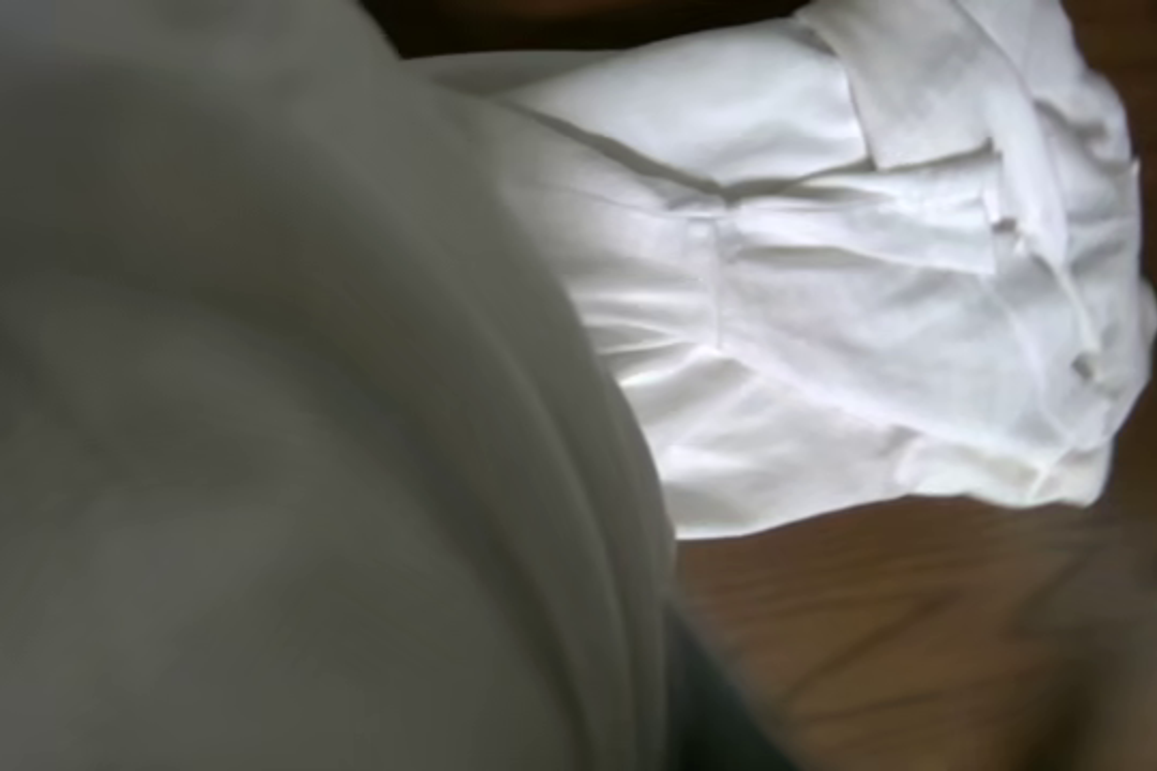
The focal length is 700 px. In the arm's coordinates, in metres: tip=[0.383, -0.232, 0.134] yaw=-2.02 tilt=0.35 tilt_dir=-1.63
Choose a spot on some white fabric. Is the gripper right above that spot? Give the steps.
White fabric: at (821, 191)
Spot straight below the gripper: (466, 358)
Offset right in the picture ≈ 0.105 m
Offset up in the picture ≈ 0.052 m
Picture right, in the arm's axes = (cos(yaw), sin(yaw)) = (cos(-2.02), sin(-2.02)) = (-0.434, -0.901)
Picture up, in the arm's axes = (-sin(yaw), cos(yaw)) = (0.901, -0.434)
Move = offset right * picture right + offset up * picture up = 0.105 * (-0.434, -0.901) + 0.052 * (0.901, -0.434) = (0.001, -0.117) m
Goal = tip + move = (0.383, -0.232) + (0.001, -0.117) = (0.384, -0.349) m
Length of the move = sqrt(0.001^2 + (-0.117)^2) = 0.117 m
Lined up (within 0.02 m)? 0.117 >= 0.02, so no
